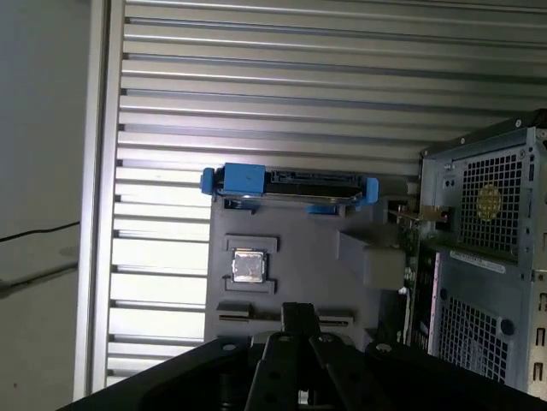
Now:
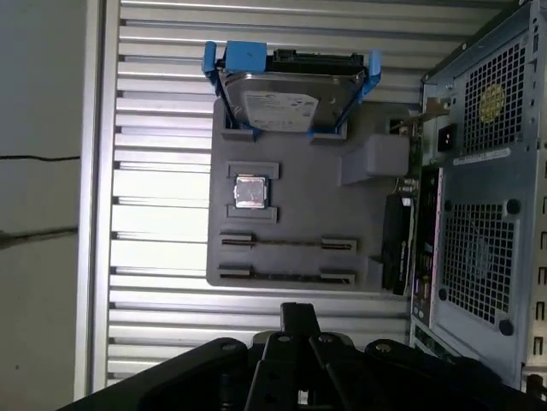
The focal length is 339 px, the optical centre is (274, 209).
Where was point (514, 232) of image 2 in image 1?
[508, 353]
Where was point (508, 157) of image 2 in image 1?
[503, 274]
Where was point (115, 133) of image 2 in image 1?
[114, 202]
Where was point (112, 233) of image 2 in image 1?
[110, 301]
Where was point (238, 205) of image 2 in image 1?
[236, 279]
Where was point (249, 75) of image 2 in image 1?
[246, 196]
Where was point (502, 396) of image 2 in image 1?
on the gripper
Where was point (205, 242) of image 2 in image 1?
[203, 311]
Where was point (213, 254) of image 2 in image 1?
[210, 324]
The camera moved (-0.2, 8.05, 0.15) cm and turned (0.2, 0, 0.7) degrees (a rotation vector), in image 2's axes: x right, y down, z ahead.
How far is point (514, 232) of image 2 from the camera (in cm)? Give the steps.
Same point in image 1: (508, 353)
Lens distortion: small
Without the rotation = (508, 353) rotated by (-0.2, 0, -0.7) degrees = (510, 352)
Disparity in y = 352 − 232 = 120 px
Pixels from centre = 352 − 209 = 143 px
Depth = (focal length × move down − pixels from centre × move ahead) / disparity = (339 × 8.05 − 143 × 0.15) / 120 = (2728.95 − 21.45) / 120 = 2707.5 / 120 = 22.6 cm
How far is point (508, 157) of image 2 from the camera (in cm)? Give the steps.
Same point in image 1: (503, 274)
Lens distortion: small
Without the rotation = (503, 274) rotated by (-0.2, 0, -0.7) degrees = (504, 272)
Disparity in y = 272 − 157 = 115 px
Pixels from centre = 272 − 209 = 63 px
Depth = (focal length × move down − pixels from centre × move ahead) / disparity = (339 × 8.05 − 63 × 0.15) / 115 = (2728.95 − 9.45) / 115 = 2719.5 / 115 = 23.6 cm
